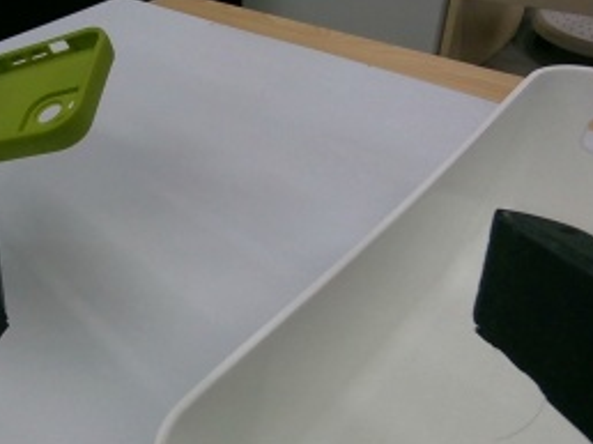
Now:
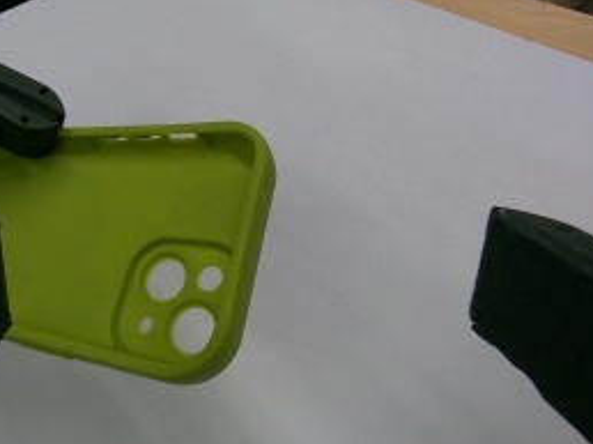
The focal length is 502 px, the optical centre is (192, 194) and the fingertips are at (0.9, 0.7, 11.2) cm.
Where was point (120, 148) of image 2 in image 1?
[21, 66]
